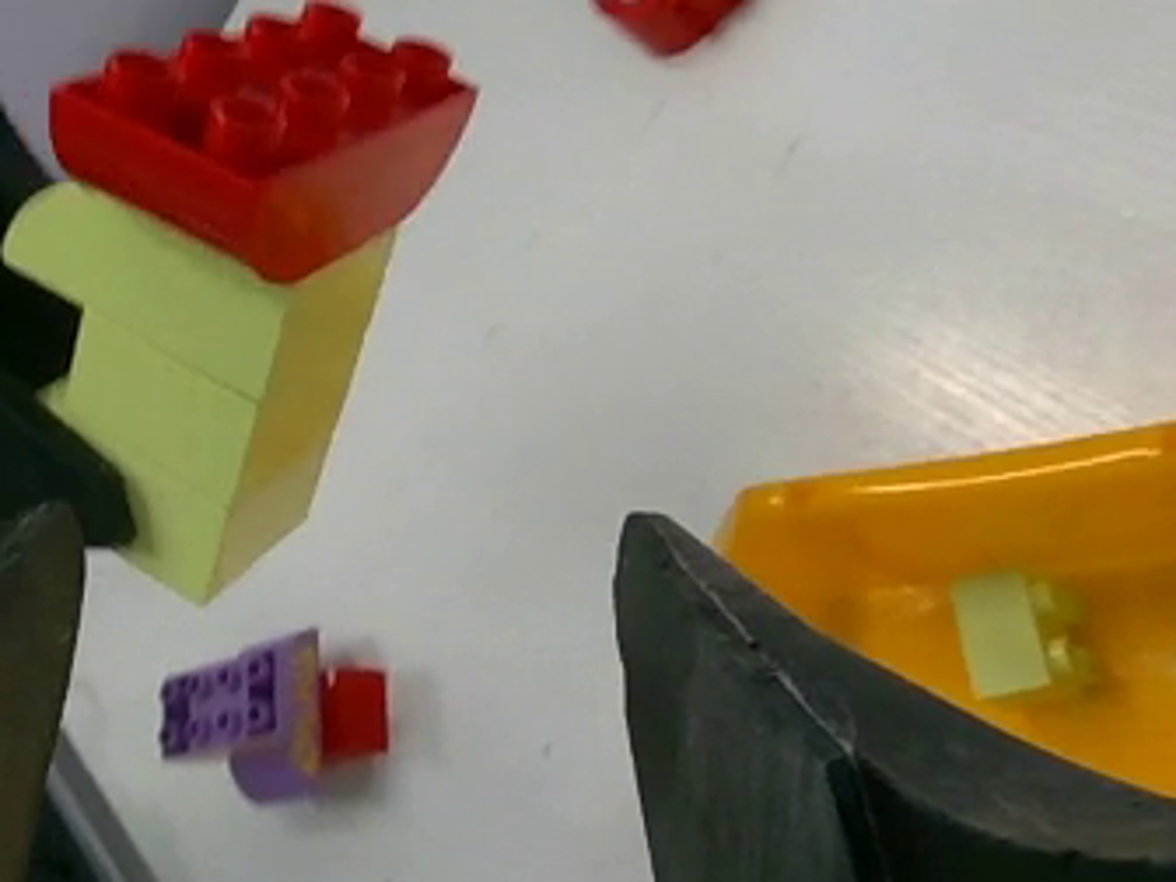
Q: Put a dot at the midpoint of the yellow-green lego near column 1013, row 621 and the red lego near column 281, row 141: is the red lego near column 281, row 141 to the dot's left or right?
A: Left
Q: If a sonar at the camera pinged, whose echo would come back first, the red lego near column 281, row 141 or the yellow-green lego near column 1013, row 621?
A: The red lego
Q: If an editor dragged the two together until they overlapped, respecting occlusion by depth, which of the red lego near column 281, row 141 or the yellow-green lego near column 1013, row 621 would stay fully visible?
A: The red lego
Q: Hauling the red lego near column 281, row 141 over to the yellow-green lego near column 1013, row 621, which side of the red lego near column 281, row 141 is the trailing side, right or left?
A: Left
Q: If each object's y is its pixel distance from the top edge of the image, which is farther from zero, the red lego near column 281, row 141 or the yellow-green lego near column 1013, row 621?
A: The yellow-green lego
